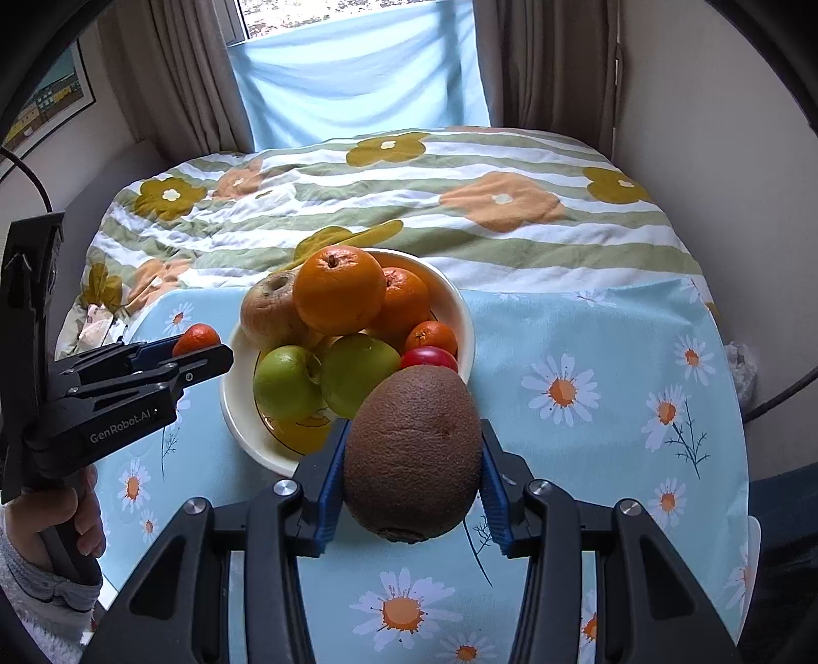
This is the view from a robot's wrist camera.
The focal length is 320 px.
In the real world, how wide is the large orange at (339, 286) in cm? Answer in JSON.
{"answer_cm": 5.5}

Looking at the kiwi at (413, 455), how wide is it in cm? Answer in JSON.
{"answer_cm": 4.4}

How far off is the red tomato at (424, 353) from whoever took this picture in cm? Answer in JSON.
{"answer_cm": 18.7}

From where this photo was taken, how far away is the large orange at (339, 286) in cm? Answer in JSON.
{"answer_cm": 17.3}

